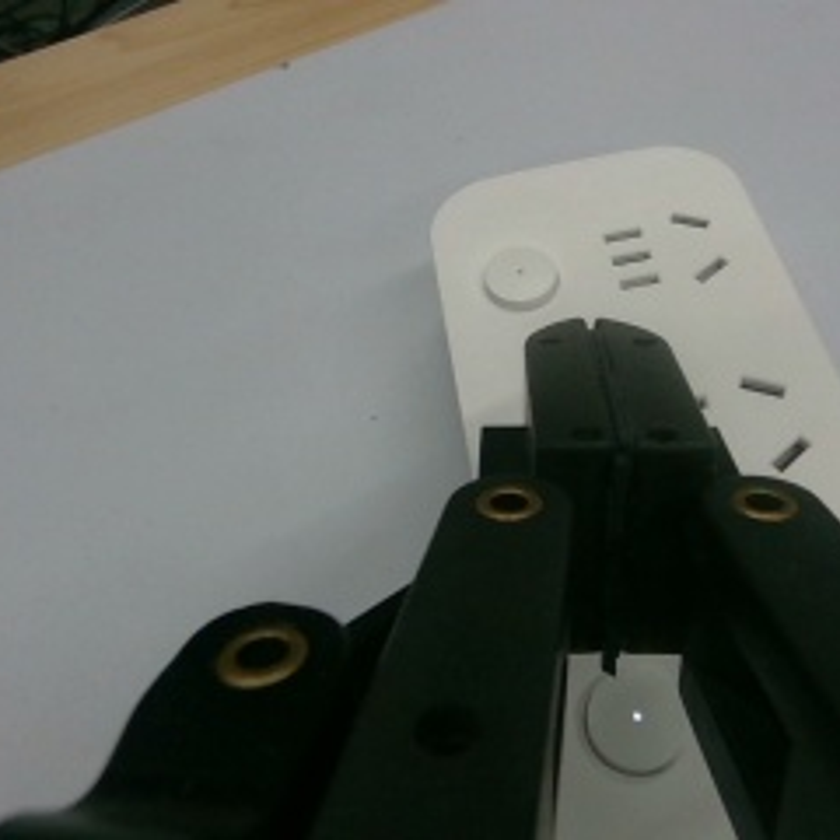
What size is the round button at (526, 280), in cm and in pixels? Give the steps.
Real span ≈ 1.4 cm
Edges: (484, 280), (558, 280)
Span in the image = 558 - 484 = 74 px
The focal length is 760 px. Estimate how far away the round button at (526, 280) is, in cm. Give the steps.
Depth = focal length · real span / span in the image = 760 · 1.4 / 74 = 14.4 cm
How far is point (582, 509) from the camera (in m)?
0.083
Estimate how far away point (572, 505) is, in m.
0.083
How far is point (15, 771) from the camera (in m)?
0.138
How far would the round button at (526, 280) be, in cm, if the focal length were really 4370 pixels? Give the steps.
Depth = focal length · real span / span in the image = 4370 · 1.4 / 74 = 82.7 cm
